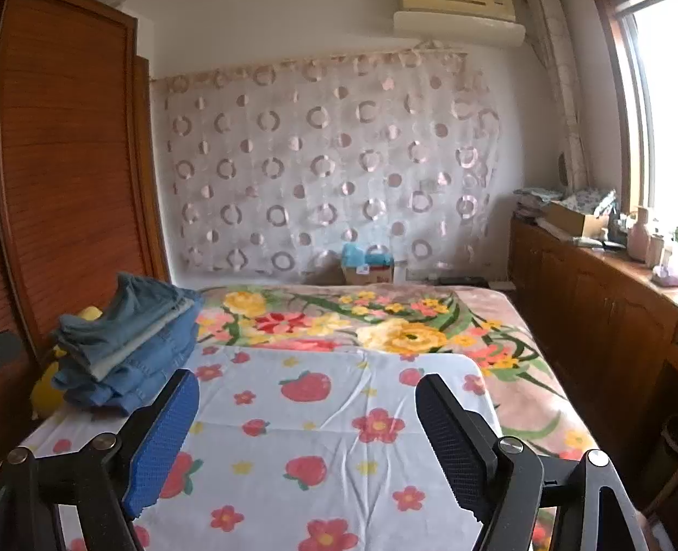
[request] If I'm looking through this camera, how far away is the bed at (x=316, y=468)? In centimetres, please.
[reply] 34 centimetres.
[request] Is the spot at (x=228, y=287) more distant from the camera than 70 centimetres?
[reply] Yes.
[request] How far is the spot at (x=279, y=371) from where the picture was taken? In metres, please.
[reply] 0.53 metres.
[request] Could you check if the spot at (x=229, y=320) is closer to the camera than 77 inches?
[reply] Yes.
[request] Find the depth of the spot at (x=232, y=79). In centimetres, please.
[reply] 188 centimetres.
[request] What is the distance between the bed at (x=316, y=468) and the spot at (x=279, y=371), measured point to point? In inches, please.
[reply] 8 inches.
